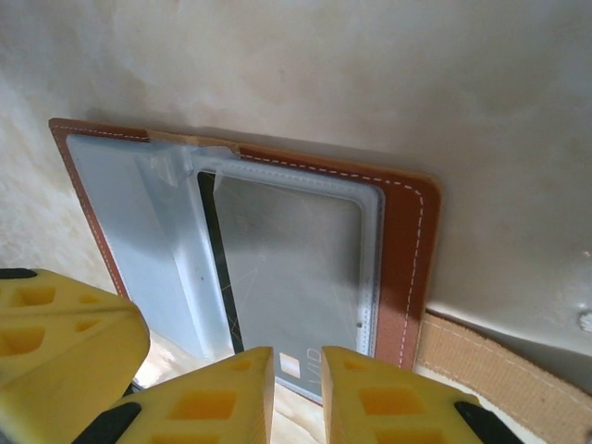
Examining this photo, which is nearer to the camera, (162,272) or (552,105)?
(552,105)

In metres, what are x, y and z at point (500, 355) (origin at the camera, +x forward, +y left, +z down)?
(0.095, -0.054, 0.034)

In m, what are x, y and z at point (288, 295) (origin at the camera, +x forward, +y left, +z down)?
(0.114, 0.003, 0.022)

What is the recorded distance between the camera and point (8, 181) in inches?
9.47

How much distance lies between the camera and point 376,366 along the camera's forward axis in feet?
0.252

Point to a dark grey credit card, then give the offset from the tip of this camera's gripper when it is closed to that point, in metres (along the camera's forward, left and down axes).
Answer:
(287, 267), offset (0.014, 0.003, -0.023)

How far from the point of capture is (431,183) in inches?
3.20

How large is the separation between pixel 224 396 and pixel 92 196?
12.0 cm

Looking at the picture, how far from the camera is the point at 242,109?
10.5 centimetres

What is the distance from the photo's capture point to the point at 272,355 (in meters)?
0.091

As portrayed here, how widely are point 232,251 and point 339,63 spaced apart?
0.214ft

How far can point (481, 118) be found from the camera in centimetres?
7.3

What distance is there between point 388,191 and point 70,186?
176 millimetres

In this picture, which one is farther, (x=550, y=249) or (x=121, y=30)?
(x=121, y=30)

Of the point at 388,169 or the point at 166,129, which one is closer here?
the point at 388,169

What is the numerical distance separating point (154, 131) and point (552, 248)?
0.399 feet

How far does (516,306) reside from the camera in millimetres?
87

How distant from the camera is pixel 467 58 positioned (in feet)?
0.226
